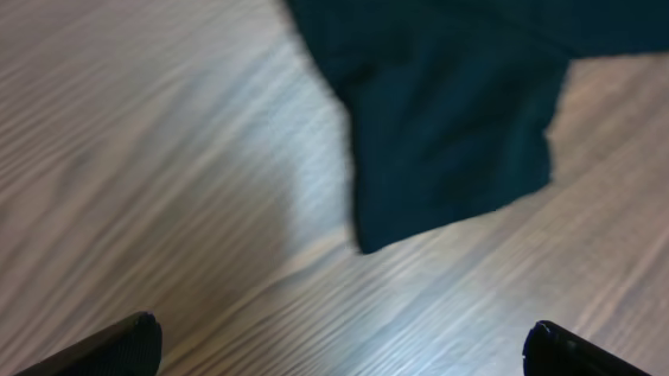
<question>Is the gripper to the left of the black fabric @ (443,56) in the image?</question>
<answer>Yes.</answer>
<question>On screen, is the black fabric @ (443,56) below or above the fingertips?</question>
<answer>Above.</answer>
